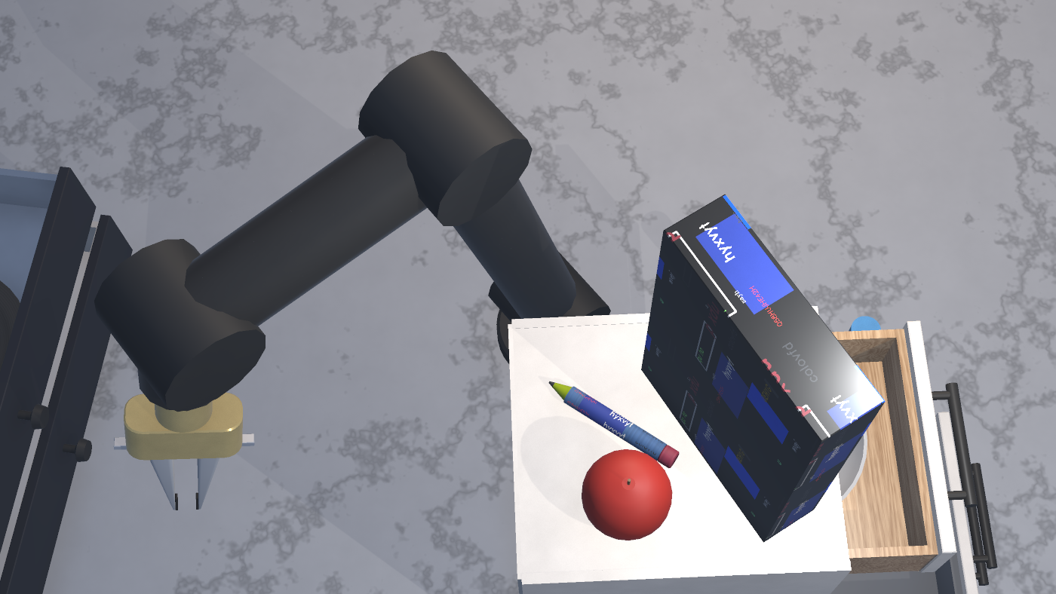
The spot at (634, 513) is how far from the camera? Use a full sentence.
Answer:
The distance from the camera to the spot at (634, 513) is 1.15 m.
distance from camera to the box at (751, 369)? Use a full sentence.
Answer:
The box at (751, 369) has a depth from the camera of 0.99 m.
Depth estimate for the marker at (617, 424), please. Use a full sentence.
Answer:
In this image, the depth of the marker at (617, 424) is roughly 1.22 m.
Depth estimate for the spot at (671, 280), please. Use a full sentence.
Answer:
Seen from the camera, the spot at (671, 280) lies at a depth of 1.04 m.
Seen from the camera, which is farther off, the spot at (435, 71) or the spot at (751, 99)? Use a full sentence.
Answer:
As for the spot at (435, 71) and the spot at (751, 99), the farther away is the spot at (751, 99).
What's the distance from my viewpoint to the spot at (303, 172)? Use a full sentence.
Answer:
The spot at (303, 172) has a depth from the camera of 1.87 m.
